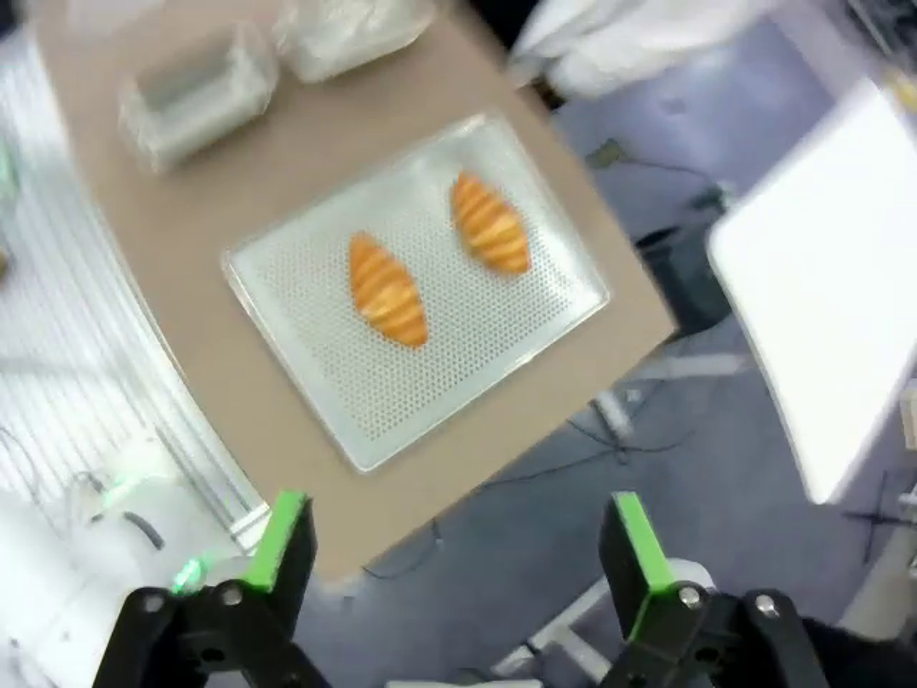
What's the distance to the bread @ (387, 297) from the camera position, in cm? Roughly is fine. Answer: Looks like 57 centimeters.
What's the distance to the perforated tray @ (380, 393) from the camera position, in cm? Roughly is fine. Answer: Looks like 61 centimeters.
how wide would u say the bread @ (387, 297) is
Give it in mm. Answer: roughly 70 millimeters
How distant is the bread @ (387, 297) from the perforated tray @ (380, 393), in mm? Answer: Somewhere around 115 millimeters.
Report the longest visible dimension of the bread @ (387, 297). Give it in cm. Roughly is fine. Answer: 13 centimeters or so.
